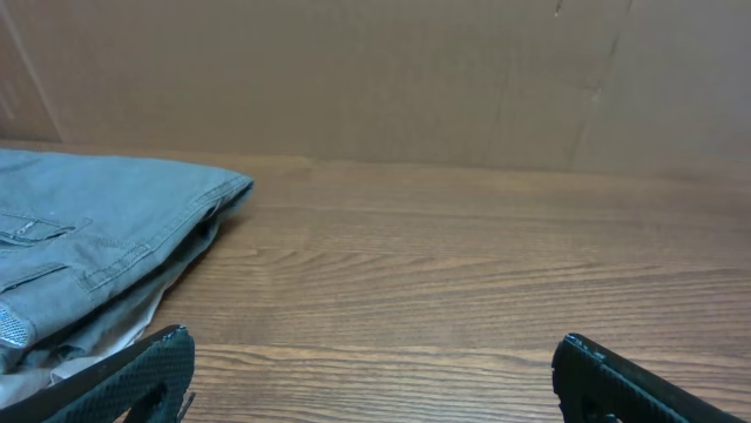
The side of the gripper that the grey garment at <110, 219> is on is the left.
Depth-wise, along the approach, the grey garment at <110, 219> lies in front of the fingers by 19.6 cm.
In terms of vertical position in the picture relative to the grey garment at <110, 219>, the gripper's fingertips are further down.
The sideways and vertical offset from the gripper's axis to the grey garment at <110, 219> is 21.2 cm left and 6.4 cm down.
